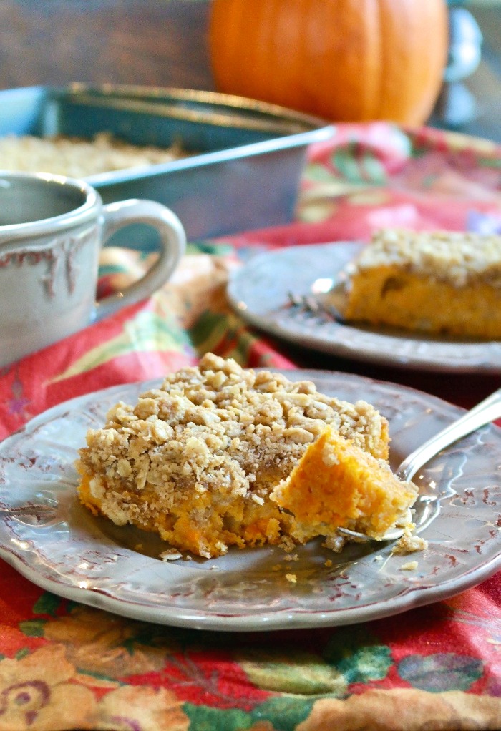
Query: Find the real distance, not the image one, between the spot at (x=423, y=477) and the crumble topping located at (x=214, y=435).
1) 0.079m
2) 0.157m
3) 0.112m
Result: 1)
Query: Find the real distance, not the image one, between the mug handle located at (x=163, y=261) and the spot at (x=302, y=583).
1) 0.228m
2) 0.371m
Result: 1)
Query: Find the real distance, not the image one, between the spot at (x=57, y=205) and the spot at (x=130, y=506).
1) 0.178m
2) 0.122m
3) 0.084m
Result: 1)
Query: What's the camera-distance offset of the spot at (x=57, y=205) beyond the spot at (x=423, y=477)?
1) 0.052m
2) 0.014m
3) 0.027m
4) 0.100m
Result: 4)
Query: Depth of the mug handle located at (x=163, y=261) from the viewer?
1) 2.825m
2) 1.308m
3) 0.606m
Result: 3)
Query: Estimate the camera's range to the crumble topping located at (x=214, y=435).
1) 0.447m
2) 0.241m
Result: 1)
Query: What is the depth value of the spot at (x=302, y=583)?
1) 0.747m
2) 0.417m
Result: 2)
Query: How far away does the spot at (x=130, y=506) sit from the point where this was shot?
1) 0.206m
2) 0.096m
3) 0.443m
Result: 3)
